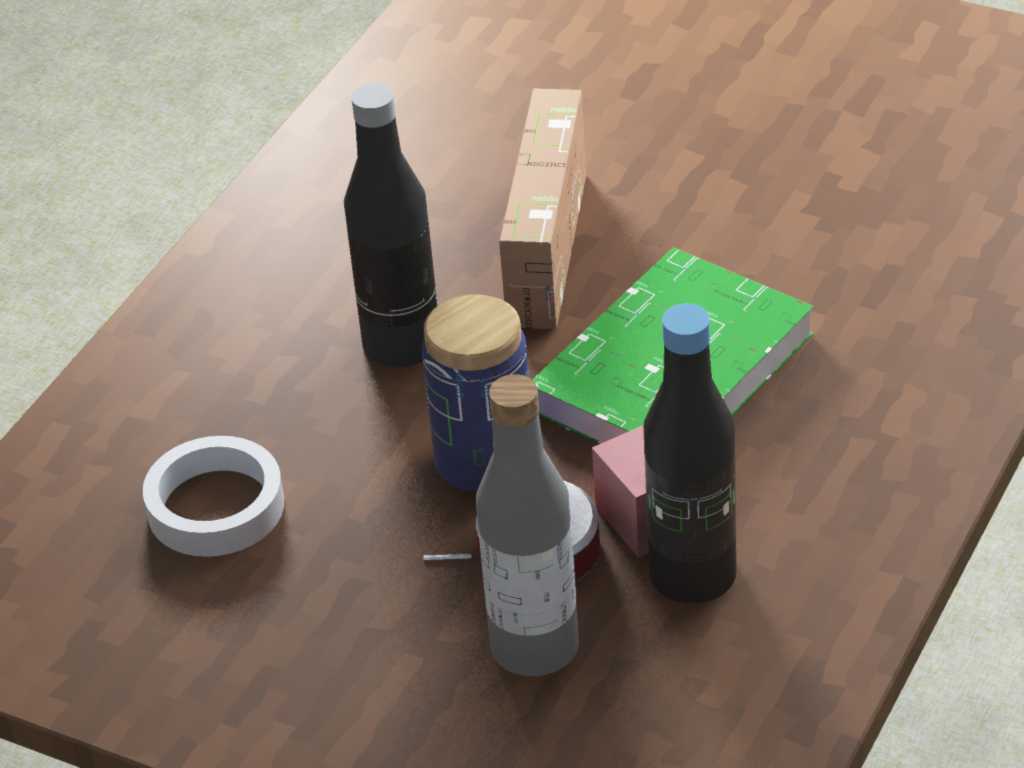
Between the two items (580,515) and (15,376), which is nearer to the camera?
(580,515)

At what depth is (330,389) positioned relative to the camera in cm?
209.6

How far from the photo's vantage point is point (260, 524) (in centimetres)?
197.5

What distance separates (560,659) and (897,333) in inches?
16.21

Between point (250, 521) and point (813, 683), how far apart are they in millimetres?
412

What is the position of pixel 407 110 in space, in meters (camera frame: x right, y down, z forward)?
(-0.087, -0.229, 2.349)

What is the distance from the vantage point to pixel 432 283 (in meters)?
2.083

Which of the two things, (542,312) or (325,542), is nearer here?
(325,542)

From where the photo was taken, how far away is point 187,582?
1.957 meters

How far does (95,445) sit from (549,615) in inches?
16.43

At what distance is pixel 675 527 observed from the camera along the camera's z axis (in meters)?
1.866

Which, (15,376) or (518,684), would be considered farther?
(15,376)

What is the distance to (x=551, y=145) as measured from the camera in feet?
7.087

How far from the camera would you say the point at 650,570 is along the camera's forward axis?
1924 mm

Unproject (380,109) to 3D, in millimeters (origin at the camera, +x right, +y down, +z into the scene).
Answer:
(-92, -193, 1968)

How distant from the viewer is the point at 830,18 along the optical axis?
2409mm

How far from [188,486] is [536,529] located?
0.352m

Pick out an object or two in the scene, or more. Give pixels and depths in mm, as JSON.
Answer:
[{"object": "bottle", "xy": [387, 235], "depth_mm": 2024}]
